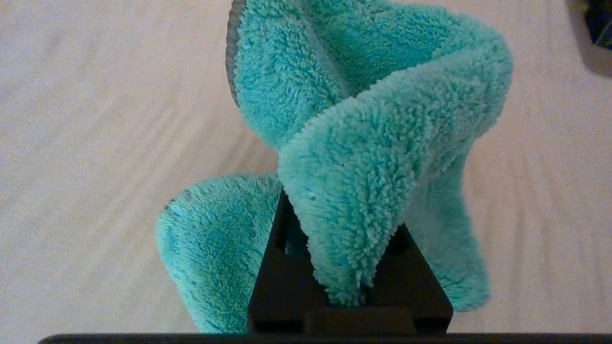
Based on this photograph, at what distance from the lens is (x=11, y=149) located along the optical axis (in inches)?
5.77

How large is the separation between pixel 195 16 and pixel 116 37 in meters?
0.052

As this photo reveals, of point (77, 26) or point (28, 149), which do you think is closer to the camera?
point (28, 149)

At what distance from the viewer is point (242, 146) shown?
0.558 ft

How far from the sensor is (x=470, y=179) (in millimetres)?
189

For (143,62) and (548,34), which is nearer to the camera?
(143,62)

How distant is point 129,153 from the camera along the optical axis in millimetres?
157

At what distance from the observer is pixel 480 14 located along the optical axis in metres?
0.267

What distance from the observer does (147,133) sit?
0.536 feet

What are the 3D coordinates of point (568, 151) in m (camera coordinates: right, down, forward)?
(0.183, -0.016, 0.211)

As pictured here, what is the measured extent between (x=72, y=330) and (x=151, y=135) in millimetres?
94

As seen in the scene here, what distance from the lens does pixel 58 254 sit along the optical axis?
0.131 meters

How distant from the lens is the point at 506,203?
185mm

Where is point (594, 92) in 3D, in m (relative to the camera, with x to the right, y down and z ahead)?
(0.232, -0.066, 0.244)

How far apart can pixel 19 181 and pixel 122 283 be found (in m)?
0.070

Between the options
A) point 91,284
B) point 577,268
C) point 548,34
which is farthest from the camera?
point 548,34

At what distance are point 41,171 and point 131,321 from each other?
0.084 metres
